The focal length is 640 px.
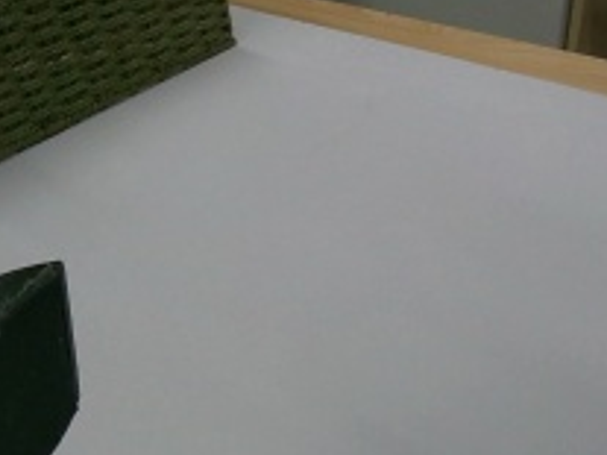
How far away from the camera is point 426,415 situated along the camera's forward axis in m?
0.25

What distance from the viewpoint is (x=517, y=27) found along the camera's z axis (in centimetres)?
155.1

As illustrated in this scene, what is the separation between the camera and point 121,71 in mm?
494

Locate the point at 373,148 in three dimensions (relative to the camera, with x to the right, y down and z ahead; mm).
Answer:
(45, -50, 410)

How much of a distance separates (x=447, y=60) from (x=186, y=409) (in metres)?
0.35

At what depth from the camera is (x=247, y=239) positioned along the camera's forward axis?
35.1cm

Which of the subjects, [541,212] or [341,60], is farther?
[341,60]

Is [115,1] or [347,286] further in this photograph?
[115,1]

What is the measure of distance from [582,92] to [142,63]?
327 millimetres

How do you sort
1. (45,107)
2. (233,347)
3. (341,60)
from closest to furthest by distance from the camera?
(233,347)
(45,107)
(341,60)

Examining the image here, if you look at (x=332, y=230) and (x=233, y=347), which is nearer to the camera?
(x=233, y=347)

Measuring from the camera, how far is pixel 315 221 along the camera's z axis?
1.171 ft

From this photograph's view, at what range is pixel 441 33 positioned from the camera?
1.899ft

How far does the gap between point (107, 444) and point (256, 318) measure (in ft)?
0.28

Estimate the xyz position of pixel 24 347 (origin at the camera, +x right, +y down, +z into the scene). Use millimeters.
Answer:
(-34, 15, 77)

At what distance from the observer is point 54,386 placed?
84 millimetres

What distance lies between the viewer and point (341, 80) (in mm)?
490

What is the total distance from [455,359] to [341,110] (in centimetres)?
23.4

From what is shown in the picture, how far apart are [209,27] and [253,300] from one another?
30.8 centimetres

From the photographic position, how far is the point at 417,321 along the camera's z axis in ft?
0.95

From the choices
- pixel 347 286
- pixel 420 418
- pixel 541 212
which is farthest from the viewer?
pixel 541 212

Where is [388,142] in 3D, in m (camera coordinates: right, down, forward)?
(0.055, -0.055, 0.412)
